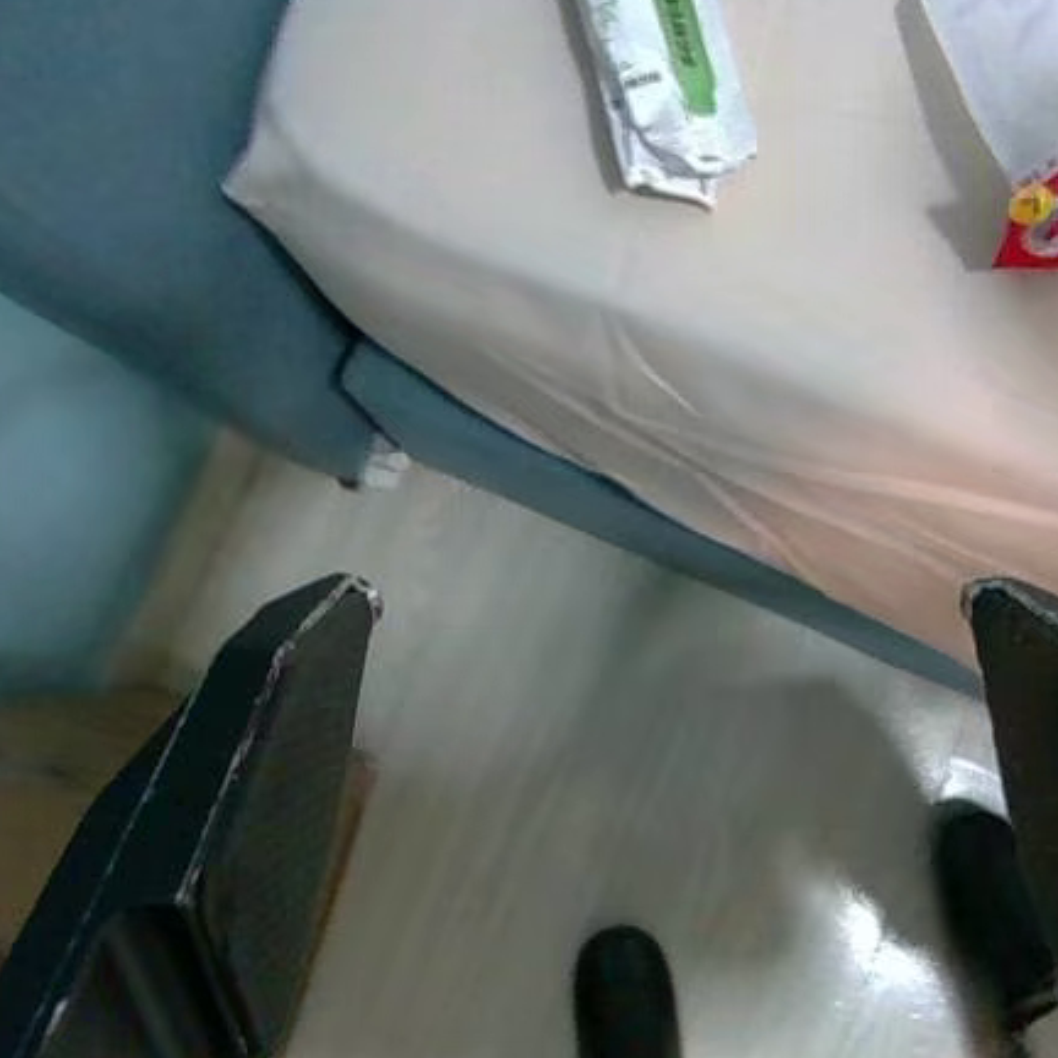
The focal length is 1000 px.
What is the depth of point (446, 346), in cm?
43.5
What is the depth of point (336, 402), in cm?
58.5
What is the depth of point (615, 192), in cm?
36.6
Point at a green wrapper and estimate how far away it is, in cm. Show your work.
Location: (650, 35)
Edge pixels: (588, 79), (727, 39)
Apparent span = √((727 − 588)² + (79 − 39)²) = 145 px
Actual span ≈ 5.3 cm
Depth = focal length × actual span / apparent span = 1000 × 5.3 / 145 = 36.6 cm
